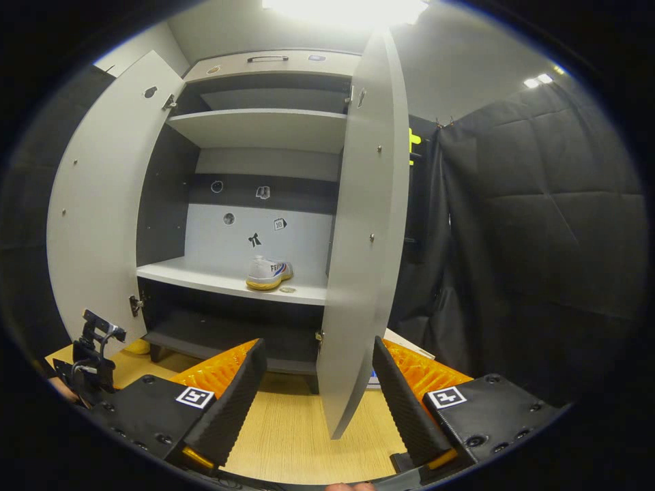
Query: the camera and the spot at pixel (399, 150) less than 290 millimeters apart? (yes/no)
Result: Yes
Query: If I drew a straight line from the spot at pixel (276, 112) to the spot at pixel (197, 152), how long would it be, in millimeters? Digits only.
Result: 366
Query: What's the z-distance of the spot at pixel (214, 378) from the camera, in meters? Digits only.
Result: 0.080
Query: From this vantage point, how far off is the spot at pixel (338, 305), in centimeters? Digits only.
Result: 32.2
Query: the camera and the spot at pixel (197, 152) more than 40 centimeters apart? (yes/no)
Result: Yes
